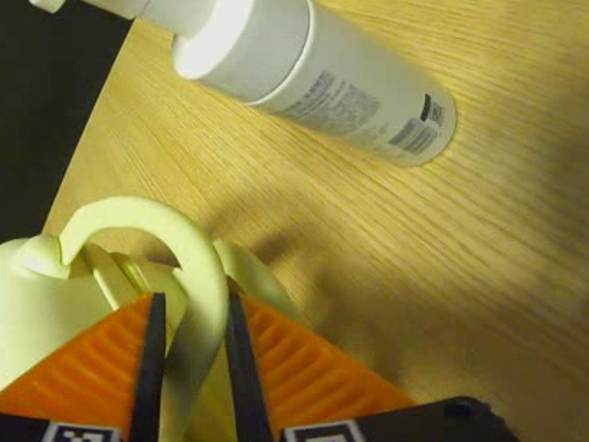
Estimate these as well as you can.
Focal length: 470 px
Quick one: depth of the spot at column 583, row 77? About 0.193 m
Depth of the spot at column 277, row 376 minus depth of the spot at column 134, row 431? About 0.027 m
Now determine: the spot at column 246, row 377 or the spot at column 6, row 176, which is farther from the camera? The spot at column 6, row 176
Camera distance of the spot at column 46, row 216? About 0.618 m
Along the viewing direction, how far away is the spot at column 71, row 199? About 0.581 m
If you measured straight from the spot at column 134, row 431 to the spot at column 6, row 176 with a ruler, what would you get? About 0.595 m
